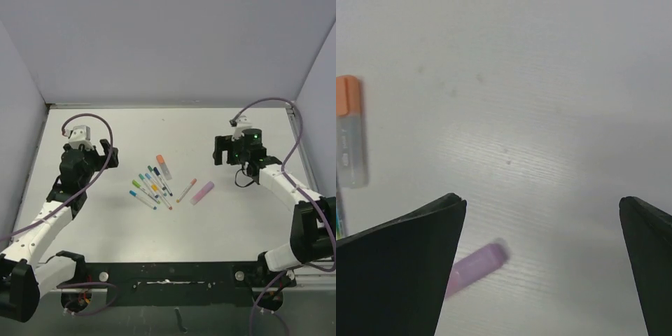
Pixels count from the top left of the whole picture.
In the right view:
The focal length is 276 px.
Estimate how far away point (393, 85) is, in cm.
29.1
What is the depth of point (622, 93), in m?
0.268
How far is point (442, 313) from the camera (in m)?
0.262
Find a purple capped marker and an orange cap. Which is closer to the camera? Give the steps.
Purple capped marker: at (477, 263), depth ≈ 25.0 cm
Orange cap: at (346, 94), depth ≈ 28.2 cm
Depths: 25.0 < 28.2
Closer to the camera: purple capped marker
